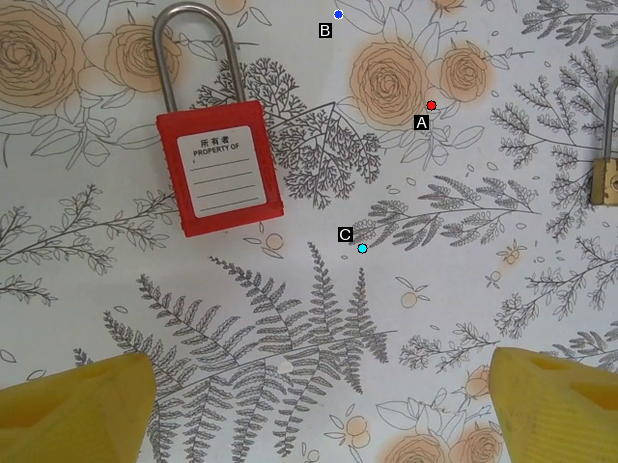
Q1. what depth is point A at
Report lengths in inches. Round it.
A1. Looks like 7 inches.

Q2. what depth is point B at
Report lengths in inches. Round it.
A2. About 7 inches.

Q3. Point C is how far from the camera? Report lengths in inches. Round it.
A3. About 7 inches from the camera.

